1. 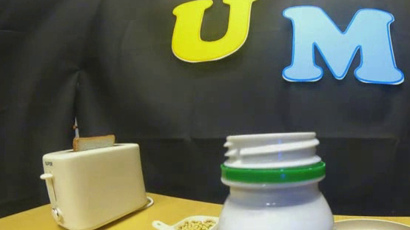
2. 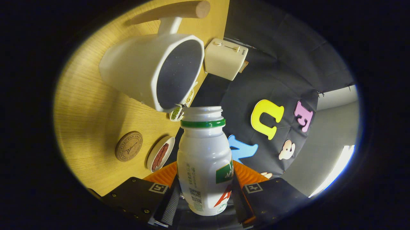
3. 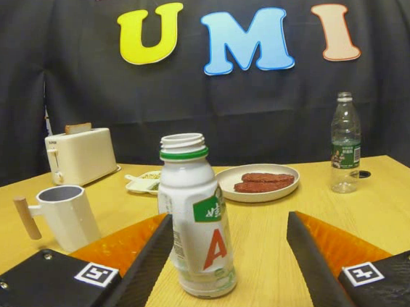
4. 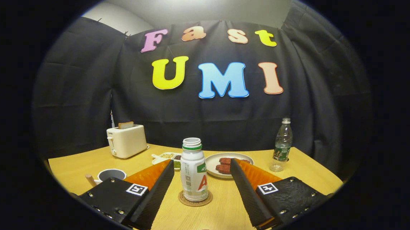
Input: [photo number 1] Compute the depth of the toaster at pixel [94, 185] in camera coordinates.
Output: Approx. 41.0 centimeters
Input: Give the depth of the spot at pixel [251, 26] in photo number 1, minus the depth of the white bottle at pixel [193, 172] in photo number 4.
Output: 45.3 centimeters
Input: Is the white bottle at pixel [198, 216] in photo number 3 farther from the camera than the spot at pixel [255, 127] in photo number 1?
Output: Nope
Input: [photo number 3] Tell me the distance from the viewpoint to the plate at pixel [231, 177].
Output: Approx. 58.3 centimeters
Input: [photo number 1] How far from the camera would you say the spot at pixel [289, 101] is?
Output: Approx. 57.3 centimeters
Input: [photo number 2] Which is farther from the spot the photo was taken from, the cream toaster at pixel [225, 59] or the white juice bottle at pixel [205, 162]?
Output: The cream toaster
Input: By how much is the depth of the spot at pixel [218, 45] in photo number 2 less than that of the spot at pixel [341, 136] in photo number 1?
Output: 21.7 centimeters
